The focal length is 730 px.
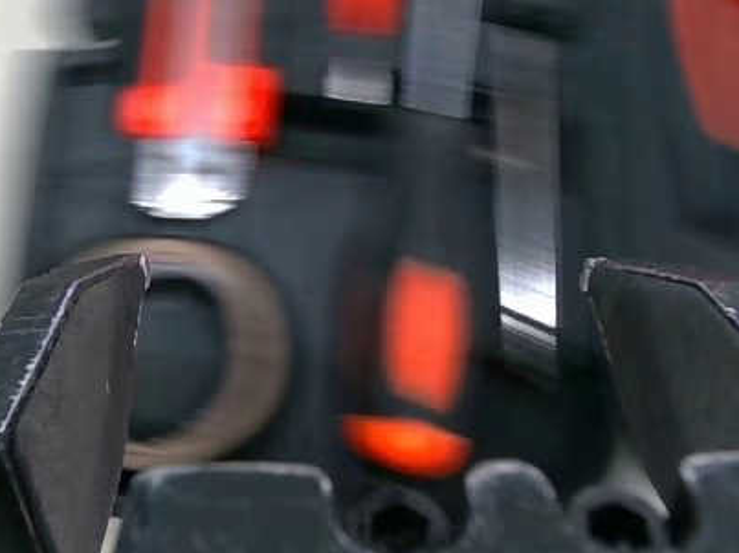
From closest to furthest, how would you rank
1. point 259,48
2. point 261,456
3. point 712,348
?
point 712,348 → point 261,456 → point 259,48

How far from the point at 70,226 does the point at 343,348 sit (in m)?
0.067

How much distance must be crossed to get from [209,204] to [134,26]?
5.5cm

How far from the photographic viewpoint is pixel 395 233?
168 mm

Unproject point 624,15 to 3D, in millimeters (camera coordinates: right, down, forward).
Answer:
(65, -67, 187)

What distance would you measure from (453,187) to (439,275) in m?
0.022

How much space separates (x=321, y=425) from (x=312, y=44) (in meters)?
0.094

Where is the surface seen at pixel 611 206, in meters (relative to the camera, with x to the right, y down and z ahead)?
(0.055, -0.016, 0.167)

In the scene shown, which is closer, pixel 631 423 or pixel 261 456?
pixel 631 423

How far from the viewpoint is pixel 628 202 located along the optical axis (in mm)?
169

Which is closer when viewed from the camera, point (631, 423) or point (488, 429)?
point (631, 423)

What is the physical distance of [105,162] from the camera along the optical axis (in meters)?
0.164

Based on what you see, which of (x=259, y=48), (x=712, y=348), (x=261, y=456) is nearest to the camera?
(x=712, y=348)

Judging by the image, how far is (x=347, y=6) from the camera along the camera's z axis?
0.183 metres

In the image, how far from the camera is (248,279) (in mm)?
156

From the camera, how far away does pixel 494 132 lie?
0.176m

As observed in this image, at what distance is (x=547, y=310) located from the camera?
164mm

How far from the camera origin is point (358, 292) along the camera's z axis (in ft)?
0.533

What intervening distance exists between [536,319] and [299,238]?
0.183 feet

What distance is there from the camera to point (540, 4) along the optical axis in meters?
0.184

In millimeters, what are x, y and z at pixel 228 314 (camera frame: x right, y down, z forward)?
(-30, 8, 154)

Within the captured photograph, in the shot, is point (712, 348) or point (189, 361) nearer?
point (712, 348)

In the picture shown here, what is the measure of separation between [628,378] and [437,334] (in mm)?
69
